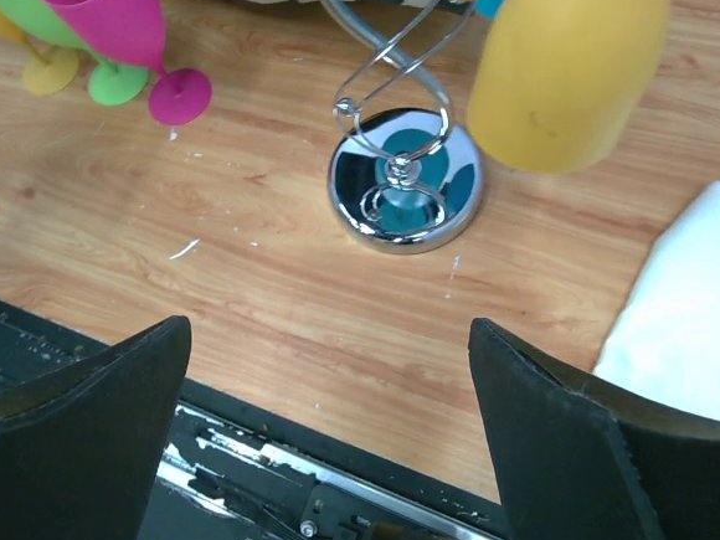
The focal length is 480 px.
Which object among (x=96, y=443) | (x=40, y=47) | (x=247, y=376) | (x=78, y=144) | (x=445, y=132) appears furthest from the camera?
(x=40, y=47)

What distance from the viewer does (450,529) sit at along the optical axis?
0.371 m

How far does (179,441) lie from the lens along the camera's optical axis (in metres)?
0.419

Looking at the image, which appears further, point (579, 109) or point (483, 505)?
point (483, 505)

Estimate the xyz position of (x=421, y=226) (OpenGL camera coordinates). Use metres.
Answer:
(0.054, 0.038, -0.428)

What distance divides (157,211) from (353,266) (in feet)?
0.708

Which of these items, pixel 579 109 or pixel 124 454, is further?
pixel 579 109

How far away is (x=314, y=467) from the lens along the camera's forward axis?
401 millimetres

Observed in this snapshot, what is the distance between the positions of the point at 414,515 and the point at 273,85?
440mm

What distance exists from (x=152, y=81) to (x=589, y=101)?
1.633ft

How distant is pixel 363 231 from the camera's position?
43.7 centimetres

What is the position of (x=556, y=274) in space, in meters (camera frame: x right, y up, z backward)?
(0.170, -0.004, -0.420)

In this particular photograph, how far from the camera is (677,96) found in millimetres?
456

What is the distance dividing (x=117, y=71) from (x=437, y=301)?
0.452m

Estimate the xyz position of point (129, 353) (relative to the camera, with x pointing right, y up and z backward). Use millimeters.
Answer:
(-54, -19, -111)

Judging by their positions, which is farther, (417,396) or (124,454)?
(417,396)

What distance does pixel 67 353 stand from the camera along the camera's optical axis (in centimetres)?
45.9

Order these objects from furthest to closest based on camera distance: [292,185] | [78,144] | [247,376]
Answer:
[78,144]
[292,185]
[247,376]

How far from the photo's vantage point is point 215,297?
0.455m

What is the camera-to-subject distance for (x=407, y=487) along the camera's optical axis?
38.7 cm

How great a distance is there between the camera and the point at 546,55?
8.05 inches

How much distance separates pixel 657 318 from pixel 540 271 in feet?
0.312

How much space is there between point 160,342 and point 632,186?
17.28 inches
